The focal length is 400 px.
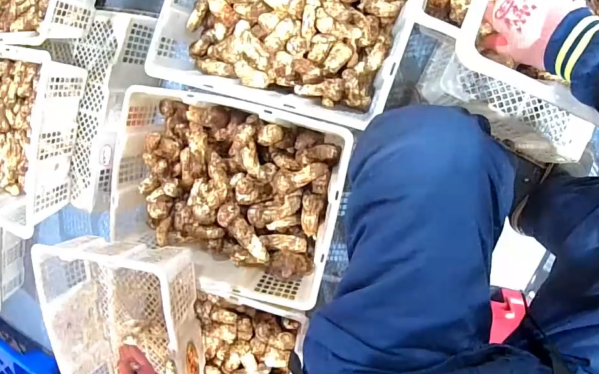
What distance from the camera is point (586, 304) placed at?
35.4cm

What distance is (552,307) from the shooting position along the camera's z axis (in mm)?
402

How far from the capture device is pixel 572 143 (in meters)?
0.594

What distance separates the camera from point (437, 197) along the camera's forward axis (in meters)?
0.329

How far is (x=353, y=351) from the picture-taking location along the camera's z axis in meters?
0.406

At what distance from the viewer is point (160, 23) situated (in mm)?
710

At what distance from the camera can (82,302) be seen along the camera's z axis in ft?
2.551

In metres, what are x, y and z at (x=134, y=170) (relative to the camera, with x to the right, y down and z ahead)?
(-0.355, -0.041, 0.803)

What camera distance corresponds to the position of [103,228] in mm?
974

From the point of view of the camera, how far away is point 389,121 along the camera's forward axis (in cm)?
37.5
